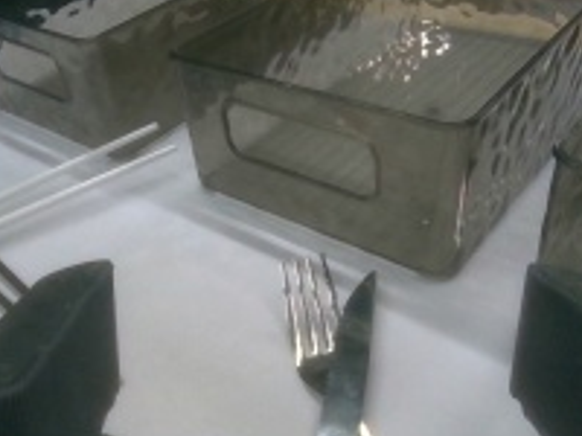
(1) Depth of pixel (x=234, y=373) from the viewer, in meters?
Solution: The depth is 0.242 m.
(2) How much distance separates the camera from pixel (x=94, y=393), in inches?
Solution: Depth: 3.3 in.
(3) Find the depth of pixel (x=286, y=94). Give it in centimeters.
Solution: 26.6 cm, roughly.
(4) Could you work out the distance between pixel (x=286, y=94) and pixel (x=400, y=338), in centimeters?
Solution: ~11.0 cm
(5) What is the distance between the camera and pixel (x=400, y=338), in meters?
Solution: Close to 0.251 m.
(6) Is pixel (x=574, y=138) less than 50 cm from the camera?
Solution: Yes
